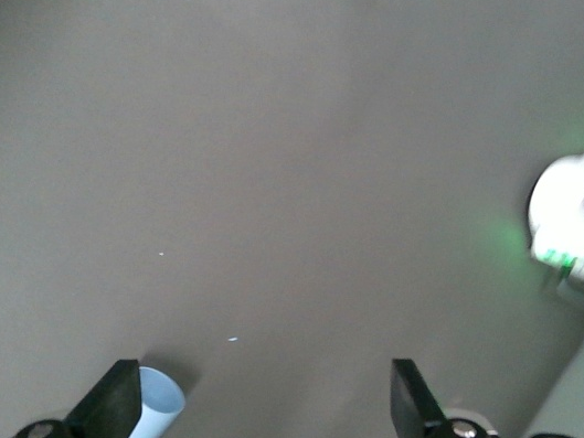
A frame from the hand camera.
Query: Camera-to-point column 170, row 287 range? I need it in m. Number only.
Result: 0.541
Query: Camera-to-point column 115, row 236 range? I need it in m. Number only.
Result: 0.514
Query: Camera-to-point column 128, row 18 range? I need it in m. Number only.
Result: 0.484
Query: Camera-to-point column 403, row 76 range? I need it in m. Number only.
Result: 0.590
Query: Camera-to-point column 352, row 259 range? I need it in m. Number only.
Result: 0.607
Query: Camera-to-point column 371, row 356 range? I need it in m. Number only.
Result: 0.639
Query: what depth is point column 216, row 201 at
I need it in m. Number only.
Result: 0.543
